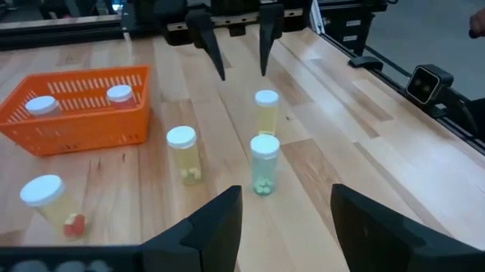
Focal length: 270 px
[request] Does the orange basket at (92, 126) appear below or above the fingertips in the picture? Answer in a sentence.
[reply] In the picture, the orange basket at (92, 126) is above the fingertips.
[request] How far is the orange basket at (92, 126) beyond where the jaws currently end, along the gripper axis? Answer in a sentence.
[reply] Looking down the gripper's axis, the fingertips are behind the orange basket at (92, 126) by 18.4 centimeters.
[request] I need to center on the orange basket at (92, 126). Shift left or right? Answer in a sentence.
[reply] To bring the tool in line with the orange basket at (92, 126), nudge it left.
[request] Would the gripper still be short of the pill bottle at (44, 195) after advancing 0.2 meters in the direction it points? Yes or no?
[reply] no
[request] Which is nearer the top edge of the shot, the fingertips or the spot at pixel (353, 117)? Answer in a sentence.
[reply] The spot at pixel (353, 117) is closer to the top edge than the fingertips.
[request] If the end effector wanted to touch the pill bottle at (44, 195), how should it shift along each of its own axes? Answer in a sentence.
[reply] Using the gripper's own axes, the move from the fingertips to the pill bottle at (44, 195) is 17.4 centimeters left, 4.4 centimeters down and 7.5 centimeters forward.
